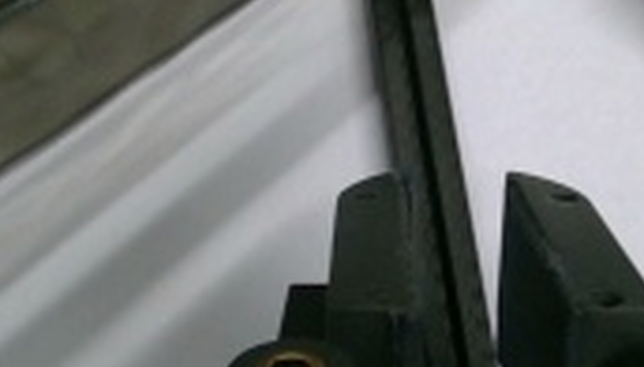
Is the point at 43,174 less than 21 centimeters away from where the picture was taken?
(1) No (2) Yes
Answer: 2
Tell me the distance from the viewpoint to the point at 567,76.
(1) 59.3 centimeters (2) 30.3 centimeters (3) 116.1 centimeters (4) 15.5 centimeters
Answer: 4
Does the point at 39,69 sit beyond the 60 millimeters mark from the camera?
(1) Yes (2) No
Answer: 1
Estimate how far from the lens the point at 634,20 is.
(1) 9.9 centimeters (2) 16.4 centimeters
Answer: 2
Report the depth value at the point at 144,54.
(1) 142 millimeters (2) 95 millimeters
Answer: 1
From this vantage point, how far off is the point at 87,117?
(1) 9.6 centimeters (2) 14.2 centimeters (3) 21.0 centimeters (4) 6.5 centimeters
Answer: 2
